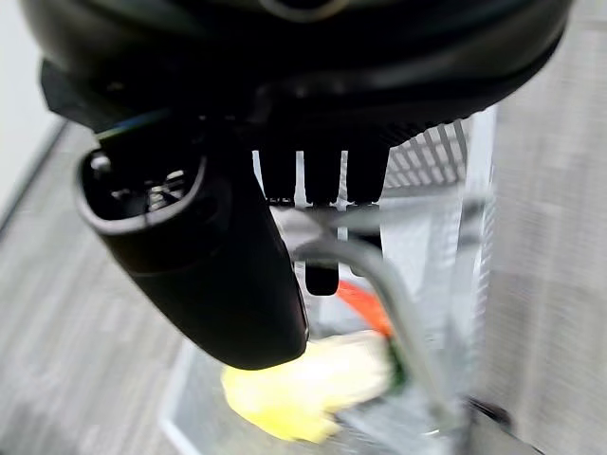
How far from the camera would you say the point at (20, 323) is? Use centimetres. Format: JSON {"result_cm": 110}
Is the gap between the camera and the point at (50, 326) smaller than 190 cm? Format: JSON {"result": true}
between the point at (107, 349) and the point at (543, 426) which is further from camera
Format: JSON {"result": "point at (107, 349)"}
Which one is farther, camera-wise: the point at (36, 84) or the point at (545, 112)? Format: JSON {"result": "point at (36, 84)"}
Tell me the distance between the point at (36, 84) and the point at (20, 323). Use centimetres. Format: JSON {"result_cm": 126}
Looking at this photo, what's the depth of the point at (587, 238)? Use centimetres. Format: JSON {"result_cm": 50}
